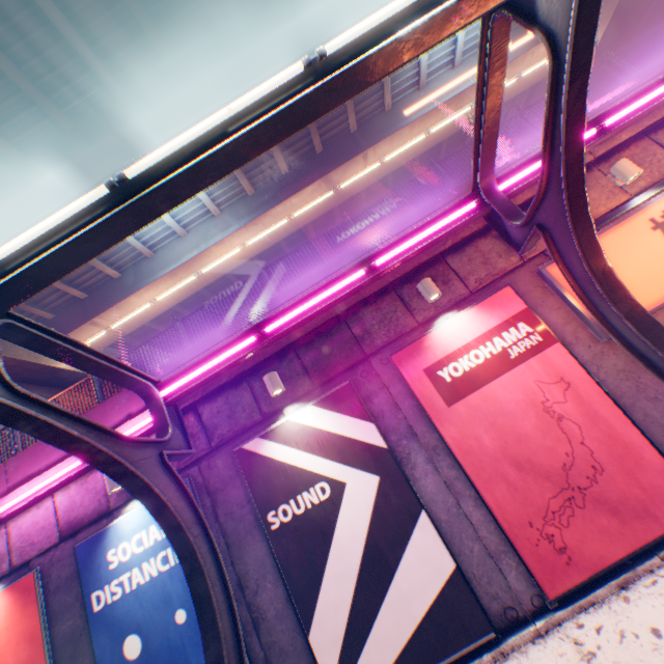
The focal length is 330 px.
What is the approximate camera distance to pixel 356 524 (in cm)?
563

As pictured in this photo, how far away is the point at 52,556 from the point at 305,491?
5468 mm

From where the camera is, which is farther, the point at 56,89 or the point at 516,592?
the point at 56,89

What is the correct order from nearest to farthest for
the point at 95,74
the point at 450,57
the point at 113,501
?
the point at 113,501, the point at 95,74, the point at 450,57

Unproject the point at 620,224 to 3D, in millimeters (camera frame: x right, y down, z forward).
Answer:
(5320, -1977, 6113)

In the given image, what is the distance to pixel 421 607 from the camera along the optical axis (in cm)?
510

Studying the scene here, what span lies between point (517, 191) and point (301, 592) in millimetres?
7846

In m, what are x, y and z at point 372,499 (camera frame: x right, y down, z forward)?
(0.70, 2.87, 5.70)

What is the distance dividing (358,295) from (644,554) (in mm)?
6035

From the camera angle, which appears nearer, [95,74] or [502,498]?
[502,498]

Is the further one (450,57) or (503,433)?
(450,57)

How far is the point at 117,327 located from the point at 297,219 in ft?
32.4

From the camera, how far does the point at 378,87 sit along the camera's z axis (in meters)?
13.9

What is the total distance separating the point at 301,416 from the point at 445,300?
11.9 ft

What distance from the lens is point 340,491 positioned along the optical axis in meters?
5.84

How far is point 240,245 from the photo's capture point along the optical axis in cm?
1517

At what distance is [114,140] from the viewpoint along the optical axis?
942 cm

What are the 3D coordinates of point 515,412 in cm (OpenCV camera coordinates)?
(312, 137, 566)

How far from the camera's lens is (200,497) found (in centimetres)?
646

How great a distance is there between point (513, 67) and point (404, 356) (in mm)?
15851

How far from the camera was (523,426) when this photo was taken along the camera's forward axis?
556 centimetres

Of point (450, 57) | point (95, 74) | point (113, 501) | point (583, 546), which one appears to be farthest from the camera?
point (450, 57)

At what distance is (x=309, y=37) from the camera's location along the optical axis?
9695 mm
